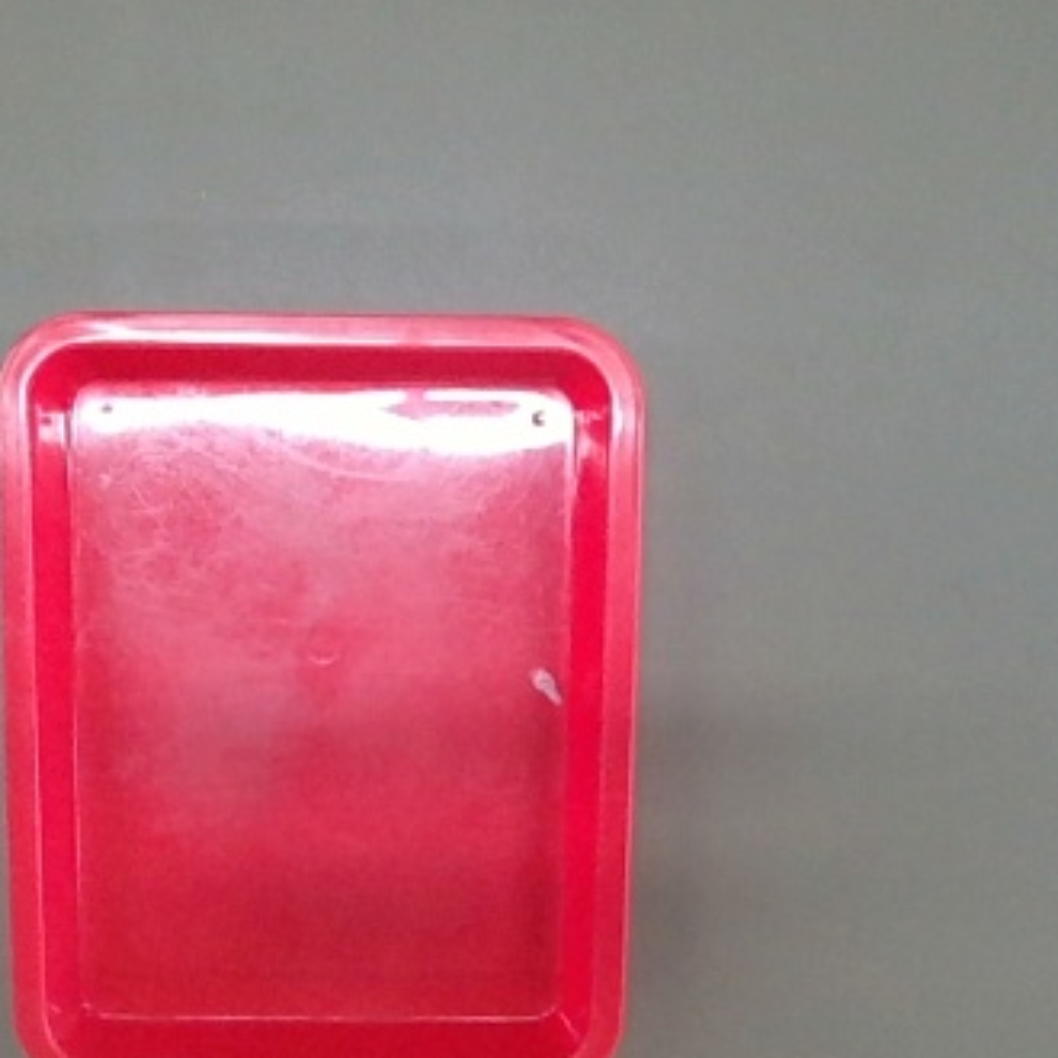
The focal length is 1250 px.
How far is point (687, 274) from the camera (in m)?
0.531
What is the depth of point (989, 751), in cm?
55.9
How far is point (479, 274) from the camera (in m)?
0.530
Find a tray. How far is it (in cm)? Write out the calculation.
Pixel: (40, 703)
Edge pixels: (4, 705), (636, 705)
Apparent size = 636 − 4 = 632 px
Actual size ≈ 26.5 cm
Depth = focal length × actual size / apparent size = 1250 × 26.5 / 632 = 52.4 cm
